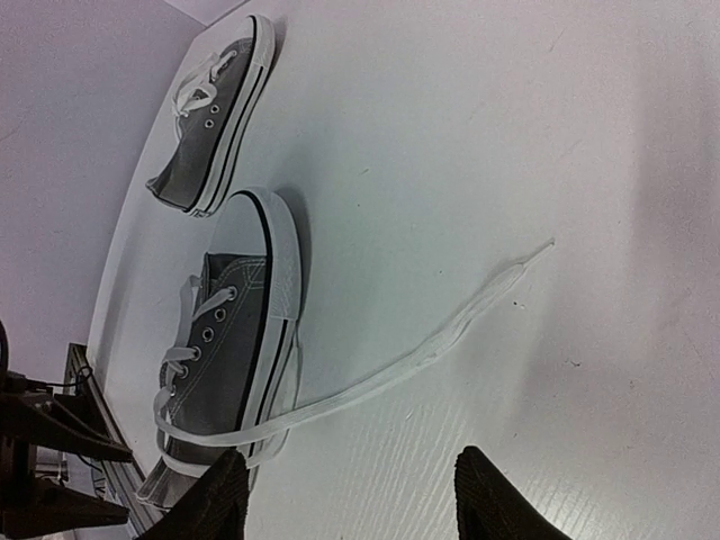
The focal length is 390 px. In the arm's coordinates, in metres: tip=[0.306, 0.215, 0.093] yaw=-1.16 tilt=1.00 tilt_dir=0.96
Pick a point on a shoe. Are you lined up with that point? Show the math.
Shoe: pixel (216, 98)
Spot straight below the gripper: (485, 432)
Offset right in the image ~ -0.215 m
Offset up in the image ~ 0.300 m
Image right, in the arm's axes = (cos(yaw), sin(yaw)) = (cos(-1.16), sin(-1.16)) = (0.399, -0.917)
Image up, in the arm's axes = (-sin(yaw), cos(yaw)) = (0.917, 0.399)
Move = offset right * image right + offset up * image up = -0.215 * (0.399, -0.917) + 0.300 * (0.917, 0.399) = (0.189, 0.317) m
Target = tip + move = (0.306, 0.215) + (0.189, 0.317) = (0.495, 0.532) m
Length of the move = sqrt(0.189**2 + 0.317**2) = 0.369 m
Lined up (within 0.02 m)? 0.369 >= 0.02, so no
